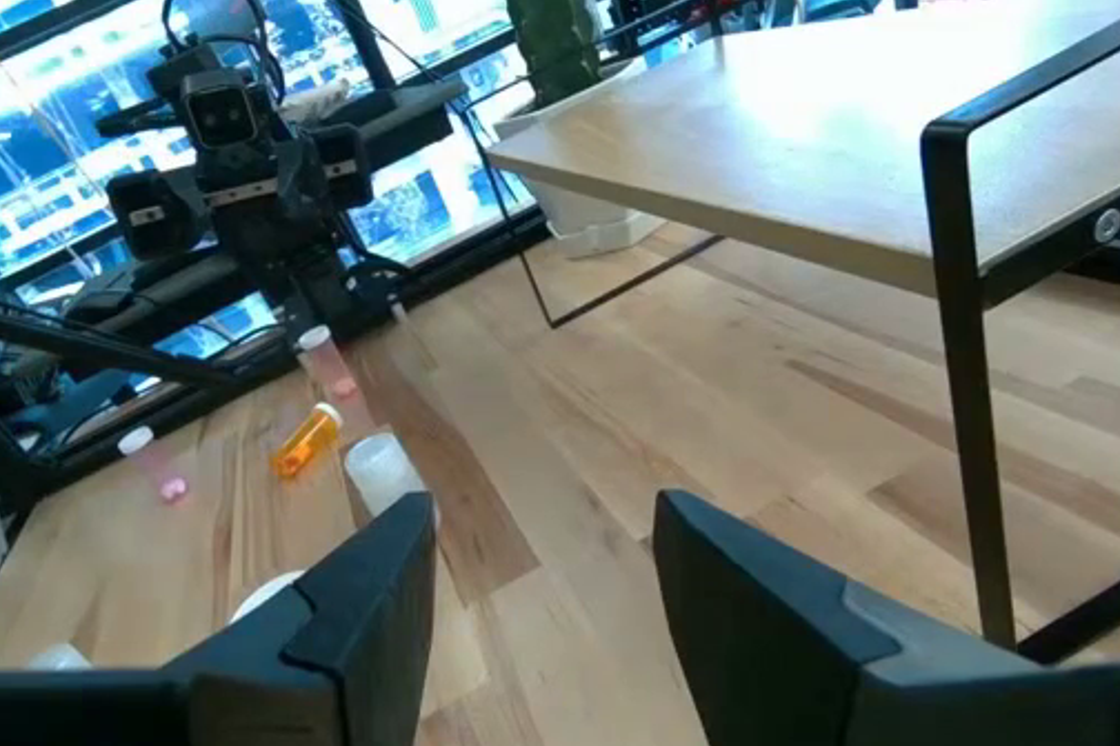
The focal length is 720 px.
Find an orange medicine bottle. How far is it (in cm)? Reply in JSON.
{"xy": [312, 438], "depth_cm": 54.9}
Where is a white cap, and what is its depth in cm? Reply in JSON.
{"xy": [141, 438], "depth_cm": 56.6}
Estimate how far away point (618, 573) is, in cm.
33.0
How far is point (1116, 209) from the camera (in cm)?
16.5
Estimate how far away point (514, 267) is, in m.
0.728
